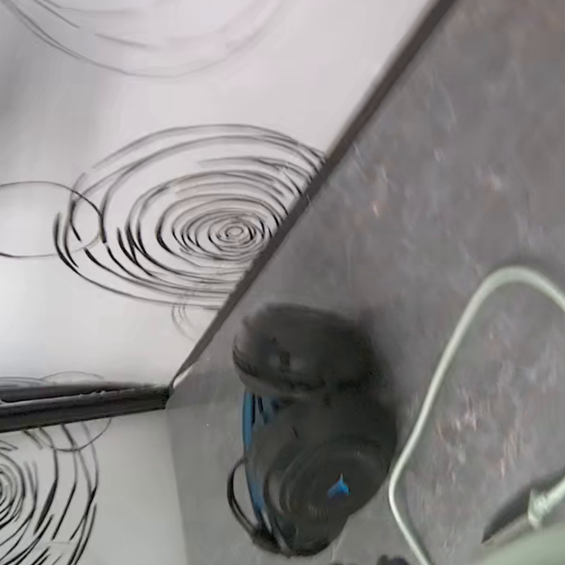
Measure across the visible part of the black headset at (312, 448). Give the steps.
Actual span ≈ 17.9 cm
Edge pixels: (308, 556), (319, 307)
Apparent span = sqrt((319 - 308)^2 + (556 - 307)^2) = 249 px
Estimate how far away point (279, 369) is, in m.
0.354
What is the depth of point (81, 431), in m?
0.839
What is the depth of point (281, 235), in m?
0.585
